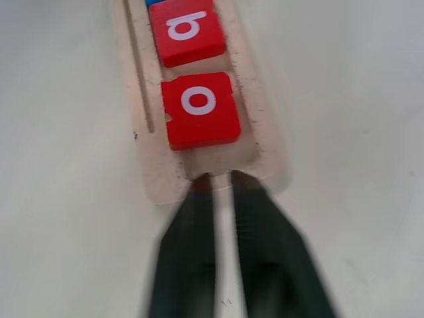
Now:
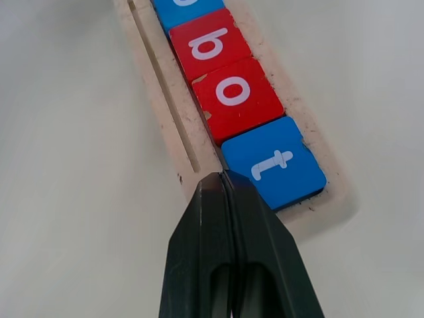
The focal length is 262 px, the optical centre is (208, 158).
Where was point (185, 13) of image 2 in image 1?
out of view
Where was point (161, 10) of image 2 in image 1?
out of view
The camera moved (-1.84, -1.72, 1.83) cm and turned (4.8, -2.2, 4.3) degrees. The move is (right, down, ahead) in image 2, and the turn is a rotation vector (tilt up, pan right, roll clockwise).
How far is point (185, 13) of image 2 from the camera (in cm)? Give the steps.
Same point in image 1: out of view, so can't triangulate
Estimated depth ≈ 11.8 cm
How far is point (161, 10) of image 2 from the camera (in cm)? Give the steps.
Same point in image 1: out of view, so can't triangulate
Estimated depth ≈ 11.9 cm
